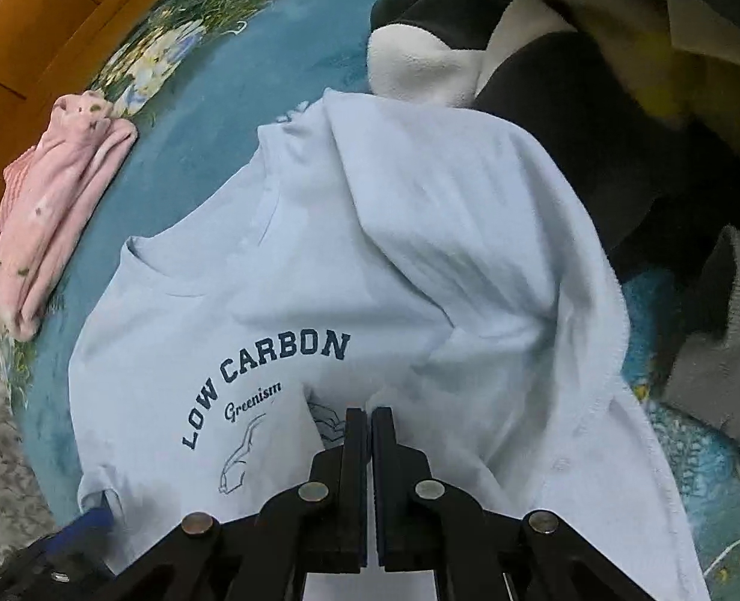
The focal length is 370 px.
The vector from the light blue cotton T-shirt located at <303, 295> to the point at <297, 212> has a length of 2.2 inches.
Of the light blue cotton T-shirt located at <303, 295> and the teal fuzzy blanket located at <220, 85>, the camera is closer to the light blue cotton T-shirt.
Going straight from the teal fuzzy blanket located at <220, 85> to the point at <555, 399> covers 15.3 inches.
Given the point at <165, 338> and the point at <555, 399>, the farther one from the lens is the point at <165, 338>.
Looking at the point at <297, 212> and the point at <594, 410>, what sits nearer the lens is the point at <594, 410>.
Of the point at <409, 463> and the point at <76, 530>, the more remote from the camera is the point at <76, 530>.
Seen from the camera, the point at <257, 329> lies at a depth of 8.0 inches.
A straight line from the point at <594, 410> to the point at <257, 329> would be 6.9 inches long.
